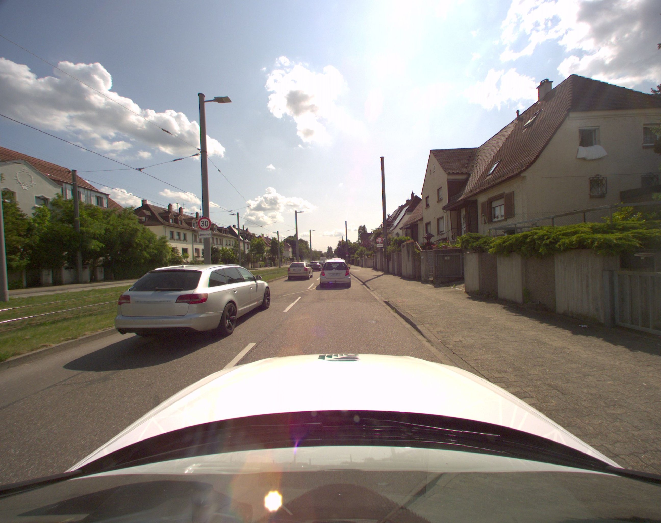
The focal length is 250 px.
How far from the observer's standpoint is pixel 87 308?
28.3 ft

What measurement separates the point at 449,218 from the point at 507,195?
710 centimetres

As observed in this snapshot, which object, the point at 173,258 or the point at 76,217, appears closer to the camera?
the point at 76,217

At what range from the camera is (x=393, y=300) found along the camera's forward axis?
835 cm

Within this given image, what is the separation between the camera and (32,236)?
21.1 m

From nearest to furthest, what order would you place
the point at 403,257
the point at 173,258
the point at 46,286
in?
the point at 403,257
the point at 46,286
the point at 173,258

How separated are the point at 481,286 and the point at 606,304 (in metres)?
4.08

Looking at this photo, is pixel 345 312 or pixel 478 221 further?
pixel 478 221

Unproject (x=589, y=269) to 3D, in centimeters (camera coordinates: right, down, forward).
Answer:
(492, 18, 479)

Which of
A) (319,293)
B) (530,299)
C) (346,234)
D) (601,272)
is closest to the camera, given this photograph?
(601,272)

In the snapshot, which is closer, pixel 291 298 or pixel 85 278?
pixel 291 298

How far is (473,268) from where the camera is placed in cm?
890

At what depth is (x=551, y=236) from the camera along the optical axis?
554cm

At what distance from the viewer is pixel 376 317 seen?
648 centimetres

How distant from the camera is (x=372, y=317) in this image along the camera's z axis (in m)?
6.45

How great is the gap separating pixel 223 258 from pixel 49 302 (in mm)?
49528

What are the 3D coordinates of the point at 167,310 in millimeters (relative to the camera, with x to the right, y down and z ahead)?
(-2684, 791, 3961)

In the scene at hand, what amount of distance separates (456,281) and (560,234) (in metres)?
6.85

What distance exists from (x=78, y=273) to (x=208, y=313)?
2938 centimetres

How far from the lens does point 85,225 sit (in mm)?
23824

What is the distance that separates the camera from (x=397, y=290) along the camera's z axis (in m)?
11.4

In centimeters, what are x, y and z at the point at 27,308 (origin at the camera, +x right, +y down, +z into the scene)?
(-1128, 176, 907)

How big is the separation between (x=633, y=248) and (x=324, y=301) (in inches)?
297
